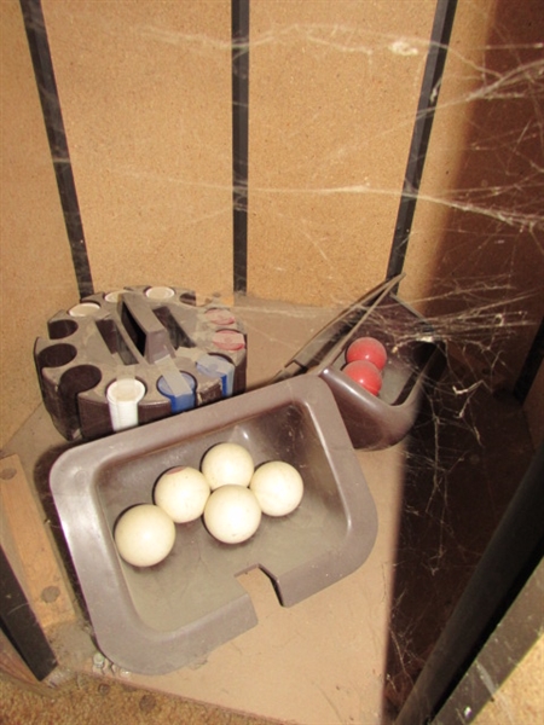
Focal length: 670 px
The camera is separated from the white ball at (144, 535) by 22 inches.
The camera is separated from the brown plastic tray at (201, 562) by 24 inches.
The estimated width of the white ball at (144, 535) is 2 inches.
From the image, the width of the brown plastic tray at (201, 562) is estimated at 11 inches.
